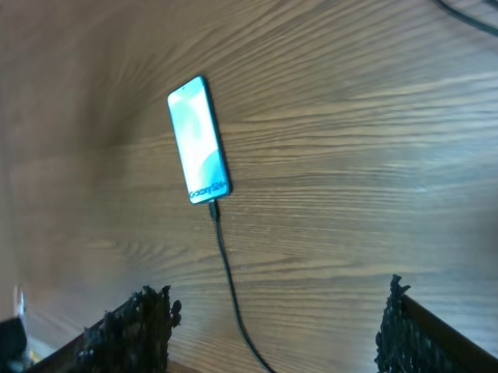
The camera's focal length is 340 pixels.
Q1. left or right of the gripper, the phone at x=191, y=110? Answer in a sentence.
A1. With the gripper as reference, the phone at x=191, y=110 sits to the left.

Q2. From where this photo was taken, how far away is the phone at x=191, y=110? Answer in a sentence.
A2. The phone at x=191, y=110 sits 0.441 m from the camera.

